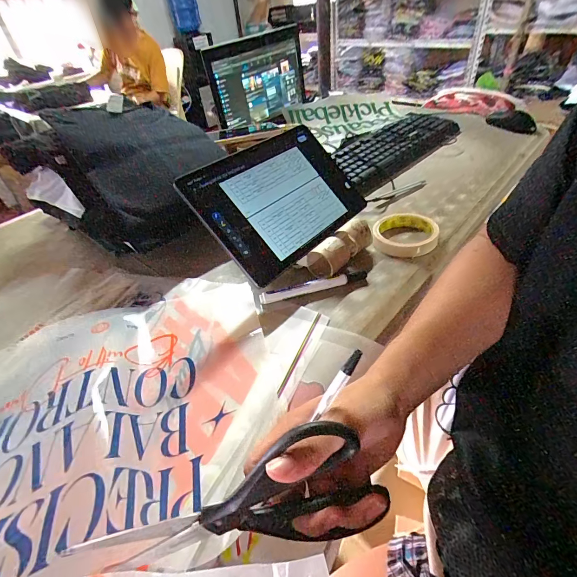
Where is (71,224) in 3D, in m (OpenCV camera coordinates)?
(-0.352, -0.104, 0.545)

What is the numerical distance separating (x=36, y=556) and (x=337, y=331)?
11.85 inches

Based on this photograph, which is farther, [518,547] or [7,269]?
[7,269]

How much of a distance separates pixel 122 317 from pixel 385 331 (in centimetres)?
32.2

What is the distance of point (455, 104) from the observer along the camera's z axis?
1182 mm

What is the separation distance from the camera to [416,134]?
30.45 inches

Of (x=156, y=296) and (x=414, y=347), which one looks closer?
(x=414, y=347)

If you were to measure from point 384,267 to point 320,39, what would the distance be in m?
0.970

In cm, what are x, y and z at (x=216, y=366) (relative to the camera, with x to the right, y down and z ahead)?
(-7.8, 8.4, 36.1)

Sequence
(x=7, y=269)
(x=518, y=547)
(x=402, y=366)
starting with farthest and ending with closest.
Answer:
(x=7, y=269), (x=518, y=547), (x=402, y=366)

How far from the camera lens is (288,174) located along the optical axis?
0.484 m

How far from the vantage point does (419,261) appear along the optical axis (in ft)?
1.563

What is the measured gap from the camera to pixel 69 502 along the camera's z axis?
0.233 meters

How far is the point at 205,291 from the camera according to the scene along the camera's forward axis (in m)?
0.451

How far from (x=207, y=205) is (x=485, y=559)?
1.545ft

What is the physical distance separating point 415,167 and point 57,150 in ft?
2.121

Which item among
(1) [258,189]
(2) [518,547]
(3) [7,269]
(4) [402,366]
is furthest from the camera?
(3) [7,269]

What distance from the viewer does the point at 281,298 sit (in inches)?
16.89

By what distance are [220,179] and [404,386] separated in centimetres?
32.6

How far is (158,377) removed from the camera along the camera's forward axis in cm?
35.7

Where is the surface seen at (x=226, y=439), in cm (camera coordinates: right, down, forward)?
(-5.5, 13.5, 30.1)

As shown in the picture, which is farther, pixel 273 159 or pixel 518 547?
pixel 273 159

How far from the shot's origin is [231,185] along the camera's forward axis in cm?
43.1
